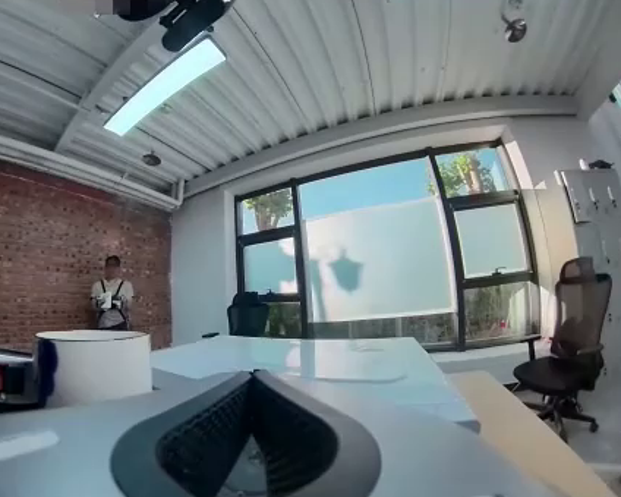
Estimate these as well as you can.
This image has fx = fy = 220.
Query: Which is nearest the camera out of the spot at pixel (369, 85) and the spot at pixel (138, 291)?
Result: The spot at pixel (369, 85).
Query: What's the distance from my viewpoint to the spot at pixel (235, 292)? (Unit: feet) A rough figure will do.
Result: 9ft.
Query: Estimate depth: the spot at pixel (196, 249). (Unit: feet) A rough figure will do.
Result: 9ft.
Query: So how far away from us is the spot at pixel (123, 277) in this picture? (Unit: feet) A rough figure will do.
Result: 7ft.
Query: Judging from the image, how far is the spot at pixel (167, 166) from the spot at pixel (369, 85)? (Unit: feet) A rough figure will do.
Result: 8ft.
